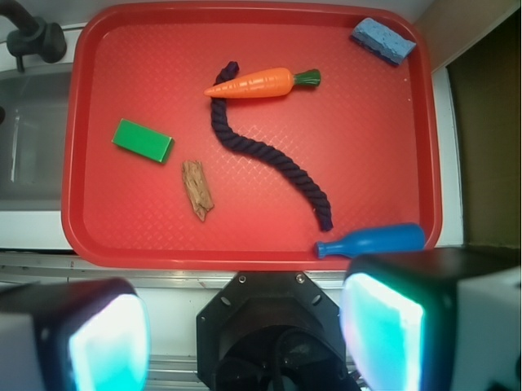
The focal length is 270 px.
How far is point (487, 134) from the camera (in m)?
0.271
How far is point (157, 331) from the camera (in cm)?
27.7
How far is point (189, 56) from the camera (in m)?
0.302
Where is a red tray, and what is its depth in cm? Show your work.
Pixel: (361, 132)
Edges: (67, 134), (436, 139)
Apparent span = √((436 − 67)² + (139 − 134)²) = 369 px
Physical span ≈ 40.3 cm
Distance = focal length × physical span ÷ apparent span = 270 × 40.3 ÷ 369 = 29.5 cm
